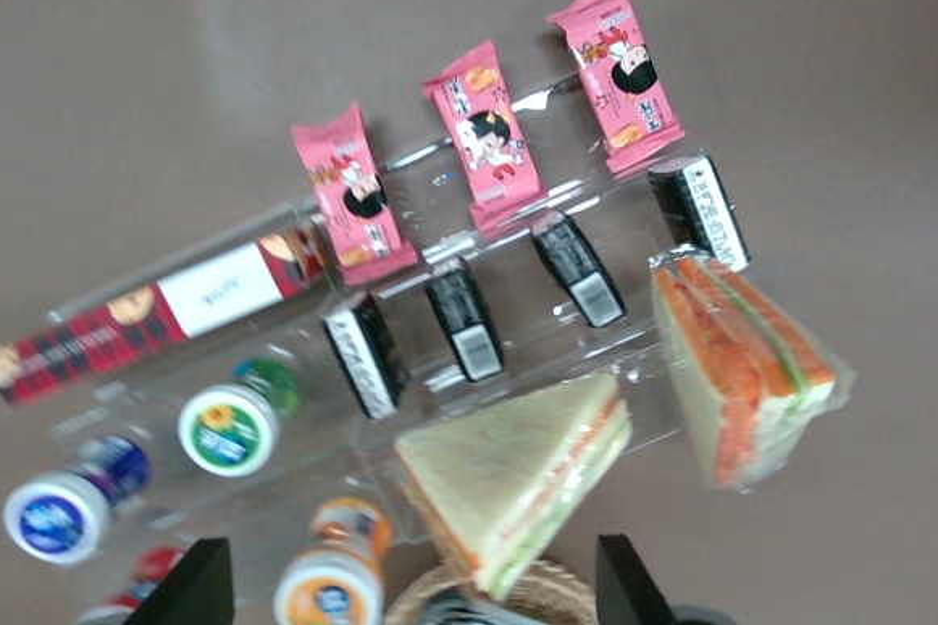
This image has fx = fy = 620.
- Is the sandwich positioned to the left or right of the gripper in this frame?
1. left
2. right
- 2
- Is the sandwich beyond where the jaws end up after a 30 centimetres advance along their pointing direction?
1. Yes
2. No
- 2
- In the hand cam, gripper up or down to aim squarely at the sandwich?
1. down
2. up
- 2
